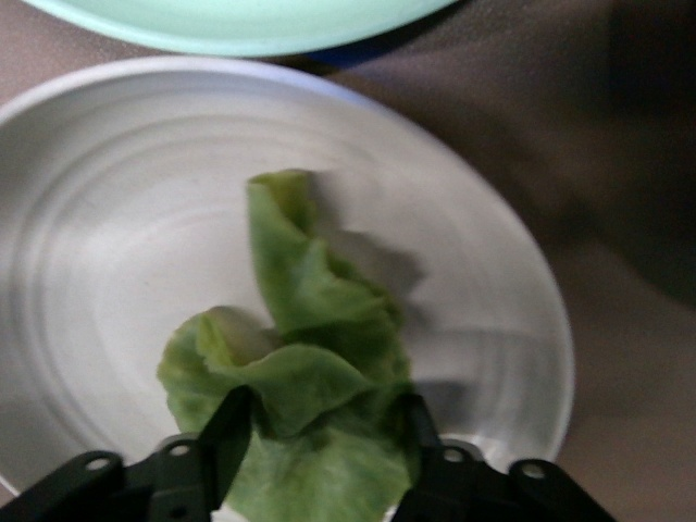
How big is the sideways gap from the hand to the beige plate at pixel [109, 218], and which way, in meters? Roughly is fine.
Left: 0.06 m
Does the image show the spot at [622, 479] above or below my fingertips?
Below
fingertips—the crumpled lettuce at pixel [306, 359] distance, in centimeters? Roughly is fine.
7 cm
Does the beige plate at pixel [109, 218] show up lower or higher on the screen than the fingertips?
Higher
